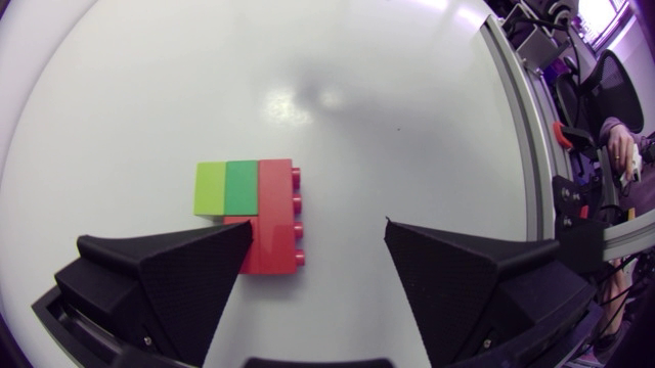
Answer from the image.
Width-wise, the red block at <278, 177> comes in at 0.7 in.
Taking its longest dimension, the red block at <278, 177> measures about 2.5 in.
